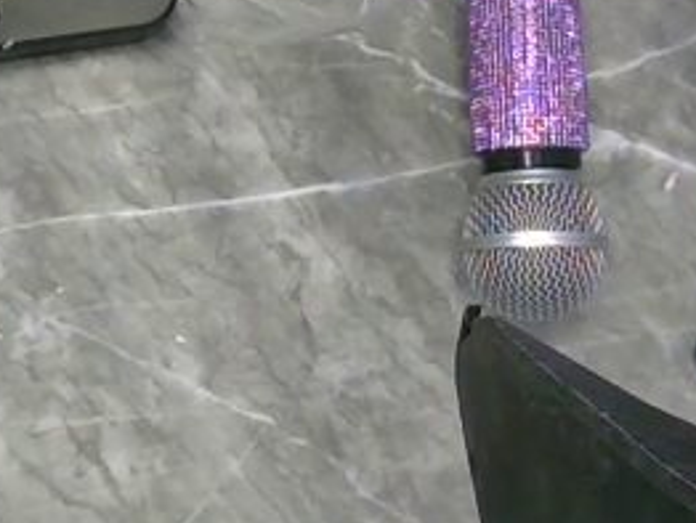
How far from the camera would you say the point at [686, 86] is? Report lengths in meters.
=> Approx. 0.435 meters
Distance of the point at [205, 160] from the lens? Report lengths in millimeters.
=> Approx. 391 millimeters
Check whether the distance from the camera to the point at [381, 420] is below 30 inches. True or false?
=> True
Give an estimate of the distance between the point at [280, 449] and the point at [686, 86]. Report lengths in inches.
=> Approx. 8.5 inches
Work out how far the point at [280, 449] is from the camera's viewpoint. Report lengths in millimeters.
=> Approx. 397 millimeters
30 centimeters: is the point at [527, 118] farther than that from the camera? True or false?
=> True
